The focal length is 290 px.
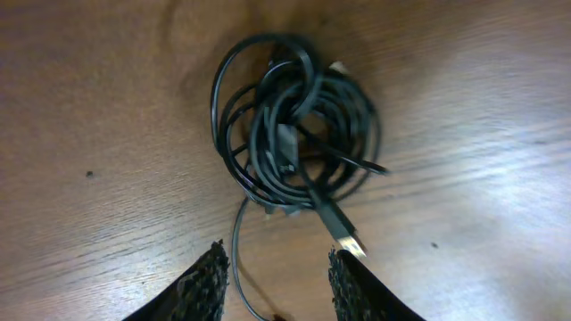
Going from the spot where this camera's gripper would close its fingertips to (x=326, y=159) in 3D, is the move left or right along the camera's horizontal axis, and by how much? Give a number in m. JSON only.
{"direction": "right", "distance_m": 0.029}

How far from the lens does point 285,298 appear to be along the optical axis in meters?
0.252

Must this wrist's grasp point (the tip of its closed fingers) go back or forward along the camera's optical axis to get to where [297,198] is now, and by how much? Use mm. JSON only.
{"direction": "forward", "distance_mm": 80}

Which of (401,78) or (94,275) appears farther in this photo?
(94,275)

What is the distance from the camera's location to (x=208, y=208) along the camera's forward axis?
0.703ft

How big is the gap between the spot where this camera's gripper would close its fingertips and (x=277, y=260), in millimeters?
149

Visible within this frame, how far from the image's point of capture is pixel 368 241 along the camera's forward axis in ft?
0.766

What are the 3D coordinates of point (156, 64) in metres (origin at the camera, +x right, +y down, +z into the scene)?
(-0.079, -0.059, 0.175)

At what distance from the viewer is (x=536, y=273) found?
10.11 inches

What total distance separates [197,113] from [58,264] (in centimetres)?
17.1

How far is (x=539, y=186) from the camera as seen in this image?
0.730 feet

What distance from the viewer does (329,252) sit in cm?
23.6

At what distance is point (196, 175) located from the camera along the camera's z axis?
20.4 cm

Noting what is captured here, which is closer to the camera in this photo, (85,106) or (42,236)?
(85,106)

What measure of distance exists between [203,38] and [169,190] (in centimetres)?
10.6

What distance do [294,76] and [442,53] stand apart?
0.098 m

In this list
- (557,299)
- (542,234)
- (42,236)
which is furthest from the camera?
(557,299)

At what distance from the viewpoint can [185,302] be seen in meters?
0.061

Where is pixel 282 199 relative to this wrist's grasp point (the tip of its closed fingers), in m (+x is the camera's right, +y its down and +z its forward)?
(-0.001, -0.010, 0.083)

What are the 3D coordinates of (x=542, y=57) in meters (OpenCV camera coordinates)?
(0.166, -0.067, 0.185)

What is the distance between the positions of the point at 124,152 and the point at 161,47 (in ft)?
0.245

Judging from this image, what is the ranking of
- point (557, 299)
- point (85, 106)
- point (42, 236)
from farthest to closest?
point (557, 299)
point (42, 236)
point (85, 106)

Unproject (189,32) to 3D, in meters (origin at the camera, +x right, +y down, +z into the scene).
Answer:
(-0.057, -0.076, 0.170)

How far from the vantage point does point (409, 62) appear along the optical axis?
0.598 ft

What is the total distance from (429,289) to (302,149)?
0.181 metres

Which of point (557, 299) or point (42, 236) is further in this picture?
point (557, 299)

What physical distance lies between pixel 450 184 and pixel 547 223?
10.0 centimetres
